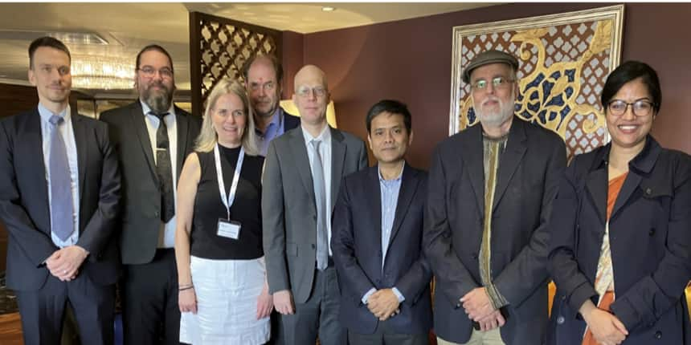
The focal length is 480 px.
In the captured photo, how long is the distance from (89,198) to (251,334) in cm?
99

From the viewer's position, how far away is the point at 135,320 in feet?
7.89

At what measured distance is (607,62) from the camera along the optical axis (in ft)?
11.8

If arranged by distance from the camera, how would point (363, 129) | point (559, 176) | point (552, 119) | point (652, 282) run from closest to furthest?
point (652, 282)
point (559, 176)
point (552, 119)
point (363, 129)

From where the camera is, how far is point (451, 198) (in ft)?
5.94

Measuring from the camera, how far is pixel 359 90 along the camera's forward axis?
196 inches

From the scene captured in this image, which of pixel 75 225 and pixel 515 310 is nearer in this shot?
pixel 515 310

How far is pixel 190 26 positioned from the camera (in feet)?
13.4

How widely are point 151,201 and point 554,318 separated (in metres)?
1.85

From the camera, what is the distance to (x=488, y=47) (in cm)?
414

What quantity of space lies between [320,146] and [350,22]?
2.96 metres

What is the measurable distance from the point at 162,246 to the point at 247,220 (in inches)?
23.2

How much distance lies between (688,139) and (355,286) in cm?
285

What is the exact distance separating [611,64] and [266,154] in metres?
2.80

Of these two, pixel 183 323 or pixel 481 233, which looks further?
pixel 183 323

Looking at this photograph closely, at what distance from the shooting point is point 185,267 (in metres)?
2.14

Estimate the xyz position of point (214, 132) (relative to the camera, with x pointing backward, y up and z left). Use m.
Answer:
(-2.19, 0.18, 0.60)

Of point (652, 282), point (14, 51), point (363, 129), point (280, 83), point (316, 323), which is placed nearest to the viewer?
point (652, 282)

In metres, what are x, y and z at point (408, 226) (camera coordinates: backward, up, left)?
(-1.90, -0.21, -0.25)

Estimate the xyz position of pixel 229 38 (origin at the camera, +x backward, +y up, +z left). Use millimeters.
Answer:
(-4535, 1273, 1098)

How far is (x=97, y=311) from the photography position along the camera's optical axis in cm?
227

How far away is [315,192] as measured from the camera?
6.82 feet

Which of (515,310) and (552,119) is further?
(552,119)
